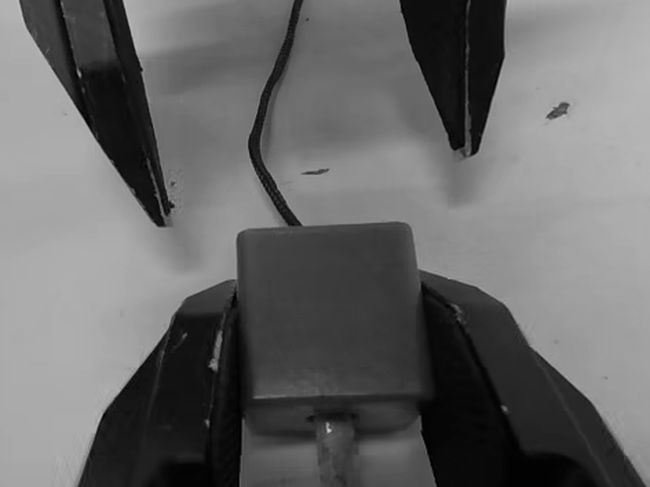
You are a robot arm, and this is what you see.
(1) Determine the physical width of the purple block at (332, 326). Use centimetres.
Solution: The purple block at (332, 326) is approximately 2.8 cm in width.
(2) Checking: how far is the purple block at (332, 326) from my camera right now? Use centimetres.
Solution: The camera's distance to the purple block at (332, 326) comes out to 8.1 cm.
